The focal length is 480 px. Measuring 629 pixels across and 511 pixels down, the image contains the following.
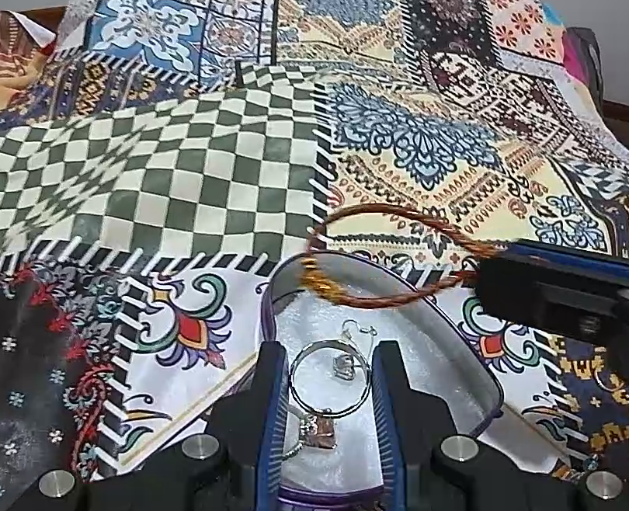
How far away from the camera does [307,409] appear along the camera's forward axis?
0.162 m

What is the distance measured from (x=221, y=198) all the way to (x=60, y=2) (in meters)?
1.453

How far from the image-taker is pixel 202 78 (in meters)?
0.459

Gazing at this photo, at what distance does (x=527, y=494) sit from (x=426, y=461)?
0.064ft

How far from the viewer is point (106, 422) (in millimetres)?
166

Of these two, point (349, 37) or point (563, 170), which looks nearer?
point (563, 170)

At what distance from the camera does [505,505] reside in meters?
0.064

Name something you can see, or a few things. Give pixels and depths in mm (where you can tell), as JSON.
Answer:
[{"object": "small stone ring", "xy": [317, 427]}, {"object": "heart-shaped jewelry box", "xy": [421, 316], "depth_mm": 190}, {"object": "red-and-gold braided bracelet", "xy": [385, 272]}, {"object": "thin silver hoop", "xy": [331, 379]}]

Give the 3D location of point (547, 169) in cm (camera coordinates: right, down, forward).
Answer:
(16.3, -5.9, 30.3)

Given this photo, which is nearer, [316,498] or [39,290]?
[316,498]

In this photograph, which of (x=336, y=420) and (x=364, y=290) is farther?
(x=364, y=290)

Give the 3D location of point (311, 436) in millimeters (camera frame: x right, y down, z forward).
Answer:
(-2, 62, 156)

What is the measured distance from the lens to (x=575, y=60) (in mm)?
685

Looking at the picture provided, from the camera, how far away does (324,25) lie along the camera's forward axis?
52.9 cm

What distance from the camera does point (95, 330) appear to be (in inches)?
7.55

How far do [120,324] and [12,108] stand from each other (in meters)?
0.335

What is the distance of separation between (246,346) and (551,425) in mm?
144

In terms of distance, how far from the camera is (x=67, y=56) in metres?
0.409
